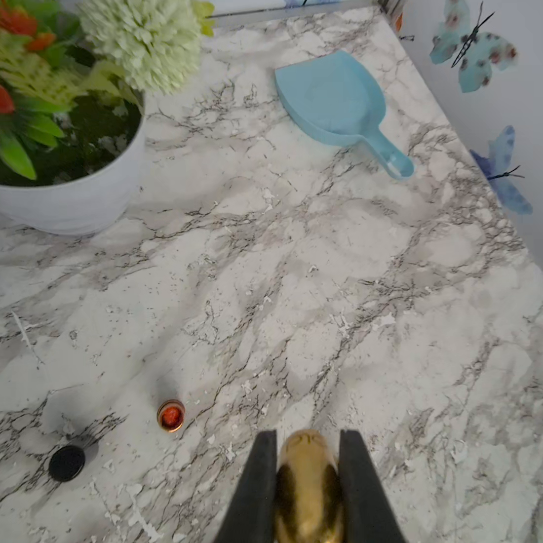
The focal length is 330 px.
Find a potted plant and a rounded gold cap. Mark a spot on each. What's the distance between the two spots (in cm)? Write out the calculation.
Potted plant: pixel (62, 195), depth ≈ 19.7 cm
Rounded gold cap: pixel (307, 479), depth ≈ 7.3 cm
Difference across the image ≈ 16.4 cm
Depth difference = 19.7 - 7.3 = 12.4 cm
Straight-line distance = √(difference across the image² + depth difference²) = √(16.4² + 12.4²) = 20.6 cm
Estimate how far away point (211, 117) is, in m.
0.369
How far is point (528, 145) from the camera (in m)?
0.518
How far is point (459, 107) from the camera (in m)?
0.575
